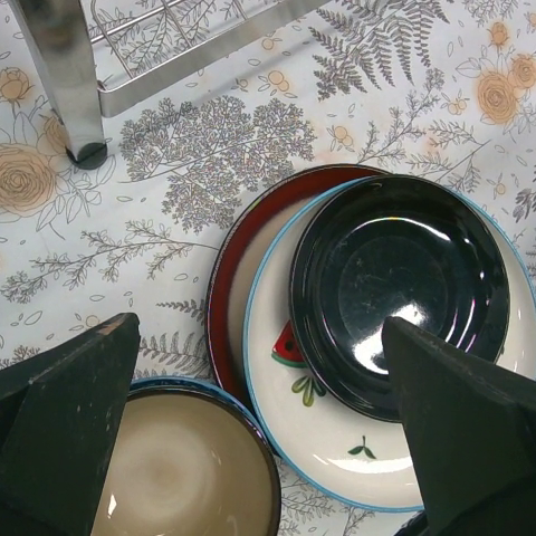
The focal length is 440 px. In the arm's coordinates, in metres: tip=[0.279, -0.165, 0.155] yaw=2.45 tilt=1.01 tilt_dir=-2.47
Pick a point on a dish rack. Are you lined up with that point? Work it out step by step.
Dish rack: at (55, 28)
Spot straight below the gripper: (193, 320)
Error right in the picture: about -0.069 m
Error up in the picture: about 0.096 m
Picture right, in the arm's axes = (cos(yaw), sin(yaw)) = (cos(2.45), sin(2.45)) = (-0.770, 0.638)
Picture up, in the arm's axes = (-sin(yaw), cos(yaw)) = (-0.638, -0.770)
Move = error right * picture right + error up * picture up = -0.069 * (-0.770, 0.638) + 0.096 * (-0.638, -0.770) = (-0.008, -0.118) m
Goal = tip + move = (0.279, -0.165) + (-0.008, -0.118) = (0.271, -0.283) m
Distance to move = sqrt((-0.008)^2 + (-0.118)^2) = 0.118 m
Lined up (within 0.02 m)? 0.118 >= 0.02, so no
